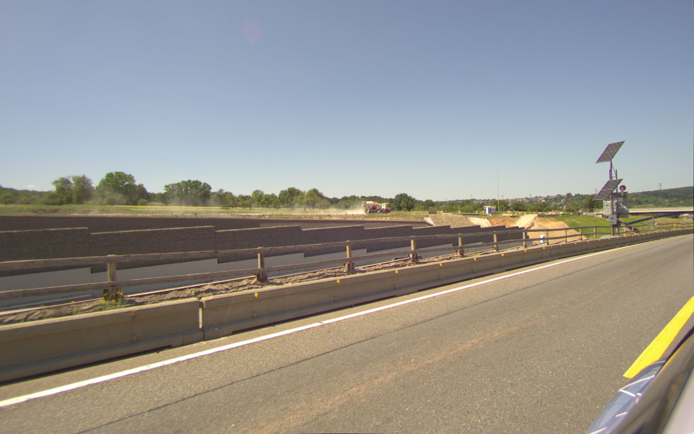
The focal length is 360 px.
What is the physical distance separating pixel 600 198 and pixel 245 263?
3015 cm

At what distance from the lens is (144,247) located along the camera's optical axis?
3079 centimetres

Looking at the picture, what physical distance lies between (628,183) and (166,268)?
1407 inches

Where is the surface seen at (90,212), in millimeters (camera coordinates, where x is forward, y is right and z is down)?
(78329, -54916, -183)

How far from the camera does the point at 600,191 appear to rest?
23302 mm

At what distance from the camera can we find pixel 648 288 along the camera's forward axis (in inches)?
284

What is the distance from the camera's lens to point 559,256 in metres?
12.5

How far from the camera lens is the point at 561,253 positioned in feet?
42.2

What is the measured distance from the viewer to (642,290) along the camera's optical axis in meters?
7.11

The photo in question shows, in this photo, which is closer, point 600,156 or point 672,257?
point 672,257

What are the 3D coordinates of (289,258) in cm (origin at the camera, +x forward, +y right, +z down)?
(3968, -581, 483)

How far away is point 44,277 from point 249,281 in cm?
1591

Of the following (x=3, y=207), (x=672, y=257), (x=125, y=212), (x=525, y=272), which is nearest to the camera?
(x=525, y=272)

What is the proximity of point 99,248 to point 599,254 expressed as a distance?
32.9 m

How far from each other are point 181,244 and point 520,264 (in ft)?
98.1

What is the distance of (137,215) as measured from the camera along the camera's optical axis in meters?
75.6

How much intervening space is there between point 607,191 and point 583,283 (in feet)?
63.7

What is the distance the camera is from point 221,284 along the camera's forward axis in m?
34.6

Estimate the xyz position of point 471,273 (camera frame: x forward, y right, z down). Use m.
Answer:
(8.74, 3.16, 1.43)

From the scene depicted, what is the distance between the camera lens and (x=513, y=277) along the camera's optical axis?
866 cm

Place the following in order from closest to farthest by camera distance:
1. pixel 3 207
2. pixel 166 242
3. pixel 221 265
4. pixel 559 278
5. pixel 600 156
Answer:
1. pixel 559 278
2. pixel 600 156
3. pixel 166 242
4. pixel 221 265
5. pixel 3 207

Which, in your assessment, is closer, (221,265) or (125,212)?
(221,265)
